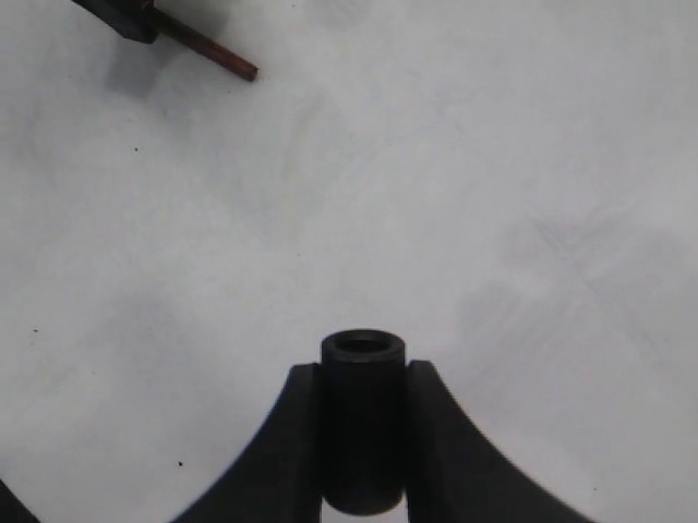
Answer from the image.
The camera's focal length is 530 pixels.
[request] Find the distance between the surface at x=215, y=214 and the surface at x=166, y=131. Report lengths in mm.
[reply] 51 millimetres
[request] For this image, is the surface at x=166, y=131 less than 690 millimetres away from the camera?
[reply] Yes
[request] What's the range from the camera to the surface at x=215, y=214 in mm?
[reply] 290 millimetres
